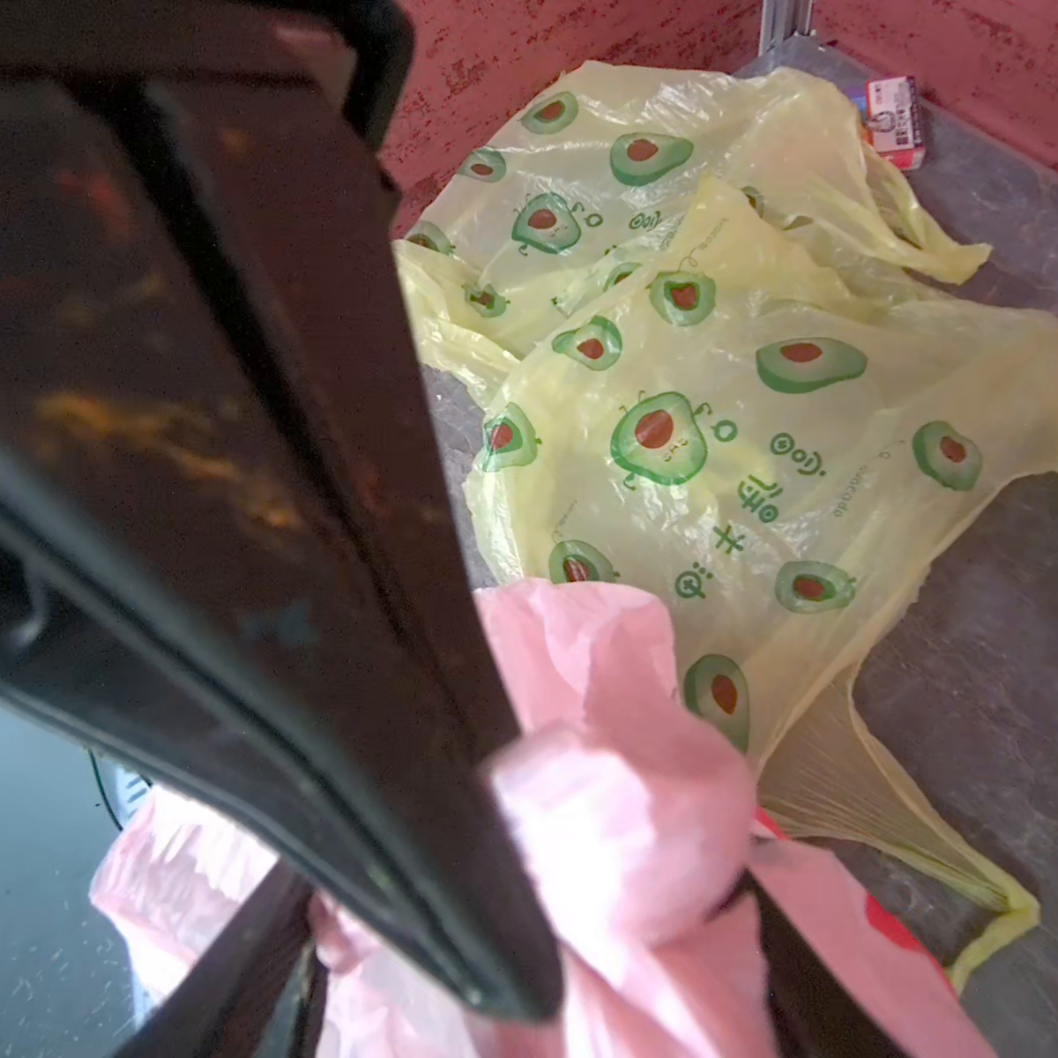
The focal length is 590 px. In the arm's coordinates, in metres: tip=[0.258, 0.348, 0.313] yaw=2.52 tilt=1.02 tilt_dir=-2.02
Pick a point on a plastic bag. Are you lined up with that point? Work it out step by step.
Plastic bag: at (761, 416)
Going straight down, the gripper lands at: (637, 882)
Gap right in the image ≈ 0.112 m
Gap up in the image ≈ 0.250 m
Image right, in the arm's axes = (cos(yaw), sin(yaw)) = (cos(2.52), sin(2.52)) = (-0.813, 0.582)
Image up, in the arm's axes = (-sin(yaw), cos(yaw)) = (-0.582, -0.813)
Move = gap right * image right + gap up * image up = 0.112 * (-0.813, 0.582) + 0.250 * (-0.582, -0.813) = (-0.237, -0.138) m
Goal = tip + move = (0.258, 0.348) + (-0.237, -0.138) = (0.021, 0.210) m
Distance to move = sqrt((-0.237)^2 + (-0.138)^2) = 0.274 m
Lined up (within 0.02 m)? 0.274 >= 0.02, so no
